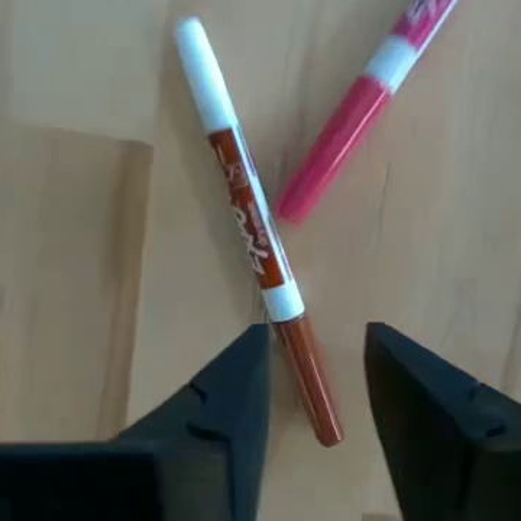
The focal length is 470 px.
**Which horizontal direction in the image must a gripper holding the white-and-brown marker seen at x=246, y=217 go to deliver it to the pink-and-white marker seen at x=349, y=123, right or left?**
right

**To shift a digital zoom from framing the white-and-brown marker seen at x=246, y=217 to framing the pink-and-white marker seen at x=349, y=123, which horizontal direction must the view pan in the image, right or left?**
right

